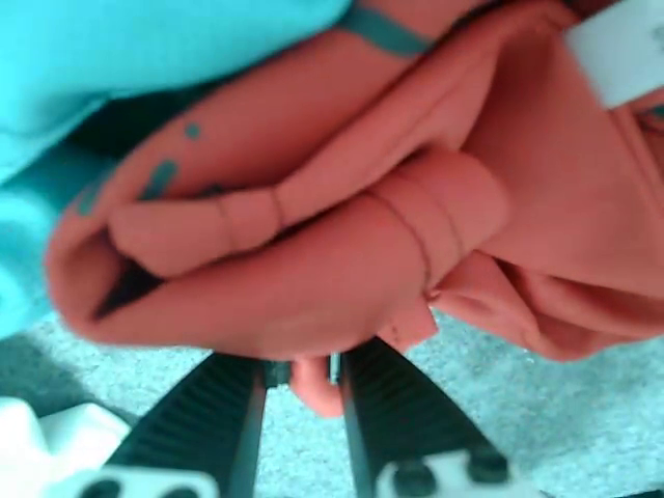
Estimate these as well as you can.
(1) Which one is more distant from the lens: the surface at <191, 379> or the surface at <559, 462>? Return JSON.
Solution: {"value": "surface at <559, 462>"}
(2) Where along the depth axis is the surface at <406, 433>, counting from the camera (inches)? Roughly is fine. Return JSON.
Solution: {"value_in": 3}
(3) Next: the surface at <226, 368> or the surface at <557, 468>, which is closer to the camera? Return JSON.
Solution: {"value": "surface at <226, 368>"}
